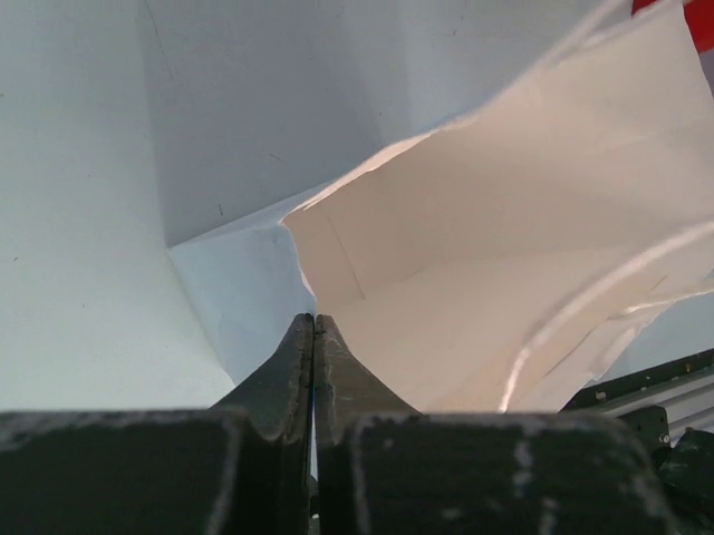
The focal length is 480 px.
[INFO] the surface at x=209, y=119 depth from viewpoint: 38.7 centimeters
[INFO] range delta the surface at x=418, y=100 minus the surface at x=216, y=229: 8.9 centimeters
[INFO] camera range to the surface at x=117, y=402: 35.1 centimeters
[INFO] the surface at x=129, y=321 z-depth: 35.6 centimeters
